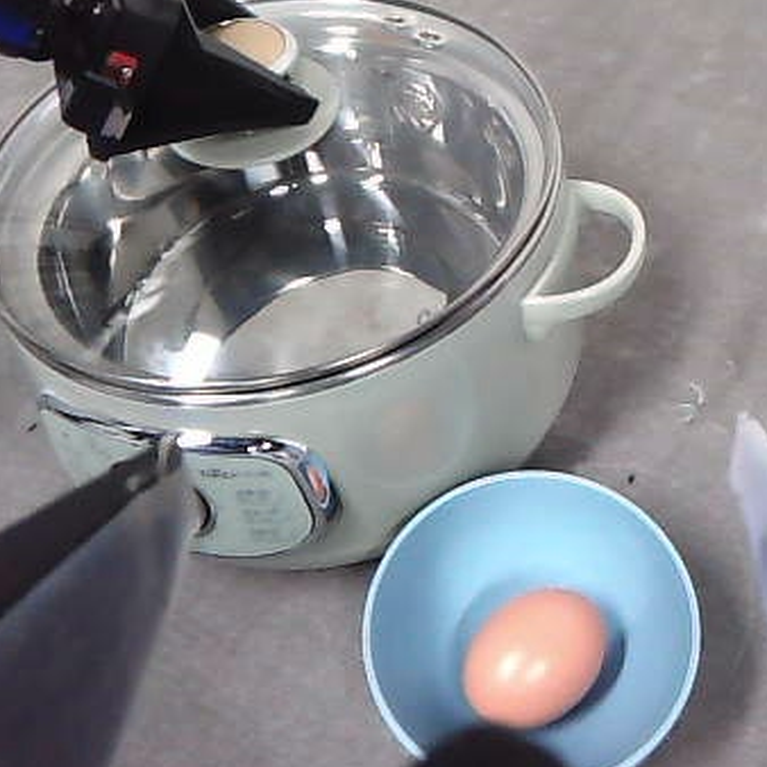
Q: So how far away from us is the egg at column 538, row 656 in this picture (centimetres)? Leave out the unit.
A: 37.4
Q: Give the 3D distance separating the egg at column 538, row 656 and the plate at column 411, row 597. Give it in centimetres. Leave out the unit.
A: 5.5
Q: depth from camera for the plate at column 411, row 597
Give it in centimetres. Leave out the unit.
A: 39.7
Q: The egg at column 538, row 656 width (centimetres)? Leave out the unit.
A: 5.9
